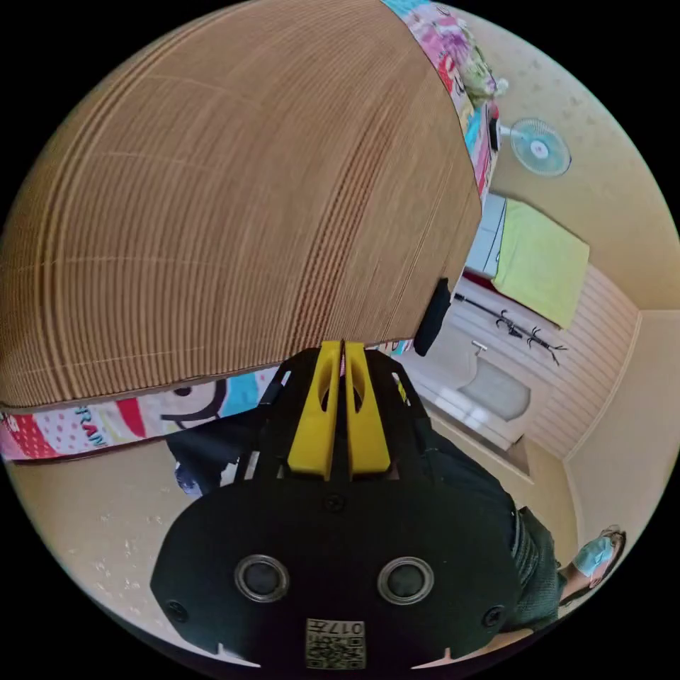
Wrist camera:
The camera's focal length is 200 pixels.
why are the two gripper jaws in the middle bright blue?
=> they're not blue, they're yellow.
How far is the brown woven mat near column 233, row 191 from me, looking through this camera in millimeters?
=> Looks like 147 mm.
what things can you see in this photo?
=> there's a striped brown mat on a bed, colorful printed bedding, a fan, a light green cloth, a dark rack with hooks, a white door, a gripper and a person in a face mask.
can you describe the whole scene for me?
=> it's a fisheye view of a room that looks like a bedroom, with a big striped brown mat covering most of the bed. a gripper sticks in from the bottom, and a person wearing a light blue face mask is at the lower right. along the right side there's a fan, a light green cloth draped over something, and a white door.
